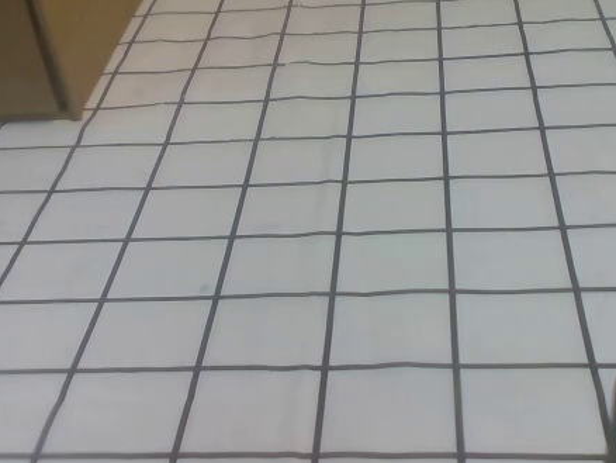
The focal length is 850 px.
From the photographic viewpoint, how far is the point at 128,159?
0.423 meters

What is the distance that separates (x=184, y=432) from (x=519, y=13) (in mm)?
324

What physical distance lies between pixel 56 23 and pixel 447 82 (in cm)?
20.0

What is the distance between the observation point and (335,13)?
520mm

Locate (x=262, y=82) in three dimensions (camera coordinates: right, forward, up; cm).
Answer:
(-2.5, 46.7, 8.1)

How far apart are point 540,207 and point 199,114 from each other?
0.615 ft

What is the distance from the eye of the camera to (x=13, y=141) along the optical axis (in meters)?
0.449

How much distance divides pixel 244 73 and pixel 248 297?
182 mm

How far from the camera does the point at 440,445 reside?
0.269 meters

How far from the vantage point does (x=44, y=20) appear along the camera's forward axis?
1.403ft

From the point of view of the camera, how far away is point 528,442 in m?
0.265

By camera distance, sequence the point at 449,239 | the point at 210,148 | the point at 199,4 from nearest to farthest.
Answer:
the point at 449,239 → the point at 210,148 → the point at 199,4

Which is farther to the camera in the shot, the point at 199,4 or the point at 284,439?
the point at 199,4

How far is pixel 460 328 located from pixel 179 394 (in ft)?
0.340

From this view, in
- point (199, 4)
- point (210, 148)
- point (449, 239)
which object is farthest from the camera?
point (199, 4)

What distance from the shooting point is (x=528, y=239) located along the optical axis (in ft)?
1.115

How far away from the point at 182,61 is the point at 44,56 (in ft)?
0.279

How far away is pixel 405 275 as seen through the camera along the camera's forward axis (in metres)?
0.333

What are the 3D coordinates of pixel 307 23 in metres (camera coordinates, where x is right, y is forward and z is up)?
(0.000, 0.515, 0.124)

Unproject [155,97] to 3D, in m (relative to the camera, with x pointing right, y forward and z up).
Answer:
(-0.082, 0.467, 0.072)

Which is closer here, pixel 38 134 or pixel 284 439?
pixel 284 439

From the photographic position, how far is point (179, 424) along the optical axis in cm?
29.0

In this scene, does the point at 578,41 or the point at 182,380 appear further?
the point at 578,41
